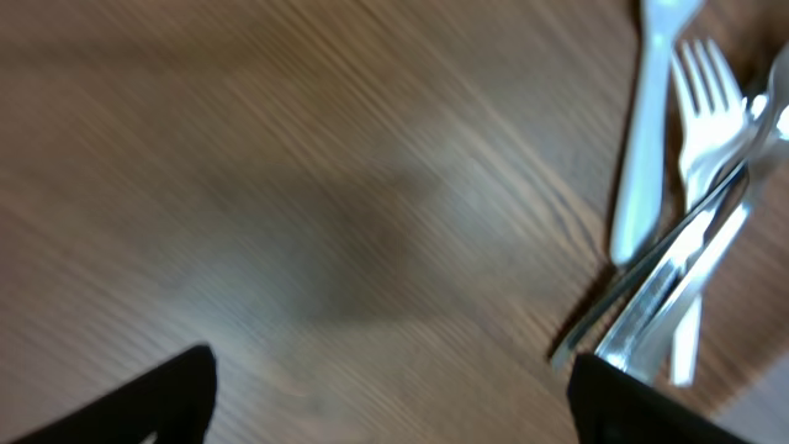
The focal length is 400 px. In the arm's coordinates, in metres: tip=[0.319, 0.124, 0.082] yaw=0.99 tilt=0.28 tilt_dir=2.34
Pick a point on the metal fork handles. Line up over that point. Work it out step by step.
Metal fork handles: at (666, 278)
Where the gripper would land: (381, 258)
Offset right in the image ~ 0.139 m
Offset up in the image ~ -0.009 m
Image right, in the arm's axes = (cos(yaw), sin(yaw)) = (cos(0.99), sin(0.99)) = (0.549, 0.836)
Image up, in the arm's axes = (-sin(yaw), cos(yaw)) = (-0.836, 0.549)
Move = offset right * image right + offset up * image up = 0.139 * (0.549, 0.836) + (-0.009) * (-0.836, 0.549) = (0.084, 0.111) m
Goal = tip + move = (0.319, 0.124) + (0.084, 0.111) = (0.403, 0.235) m
Length of the move = sqrt(0.084**2 + 0.111**2) = 0.139 m
Lined up to begin with (within 0.02 m)? 0.139 >= 0.02, so no
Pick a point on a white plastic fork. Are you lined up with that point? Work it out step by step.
White plastic fork: at (644, 137)
Where the gripper would land: (381, 258)
Offset right in the image ~ 0.118 m
Offset up in the image ~ 0.057 m
Image right, in the arm's axes = (cos(yaw), sin(yaw)) = (cos(0.99), sin(0.99)) = (0.549, 0.836)
Image up, in the arm's axes = (-sin(yaw), cos(yaw)) = (-0.836, 0.549)
Move = offset right * image right + offset up * image up = 0.118 * (0.549, 0.836) + 0.057 * (-0.836, 0.549) = (0.017, 0.130) m
Goal = tip + move = (0.319, 0.124) + (0.017, 0.130) = (0.336, 0.254) m
Length of the move = sqrt(0.017**2 + 0.130**2) = 0.131 m
Lined up (within 0.02 m)? 0.131 >= 0.02, so no
